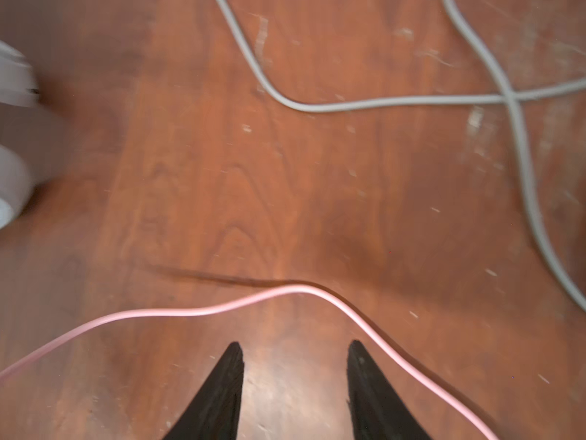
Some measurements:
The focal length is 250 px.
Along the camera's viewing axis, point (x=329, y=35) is 6 in out.
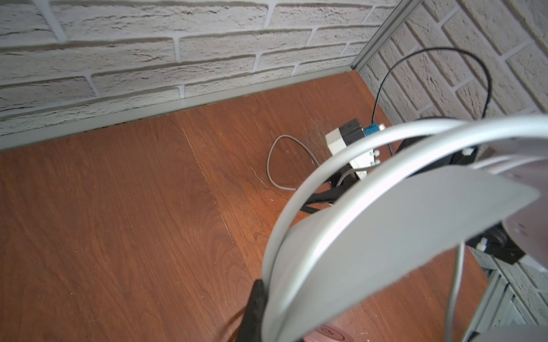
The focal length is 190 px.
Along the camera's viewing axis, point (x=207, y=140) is 15 in out.
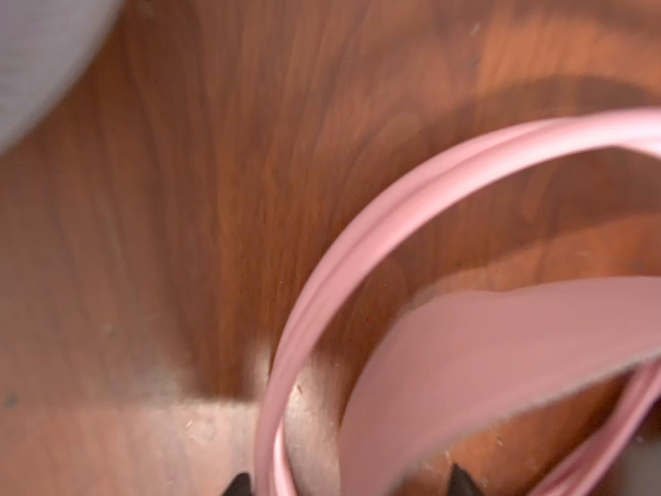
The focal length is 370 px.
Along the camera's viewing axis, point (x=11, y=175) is 3 in out.
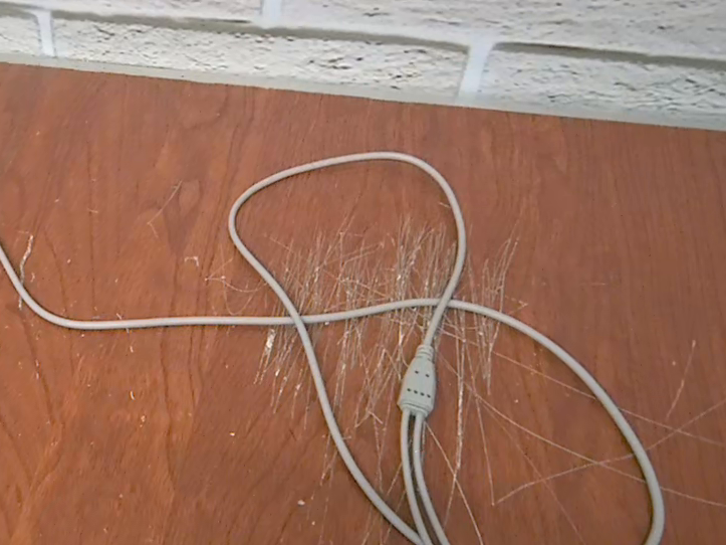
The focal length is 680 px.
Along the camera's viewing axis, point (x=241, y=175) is 17 in out.
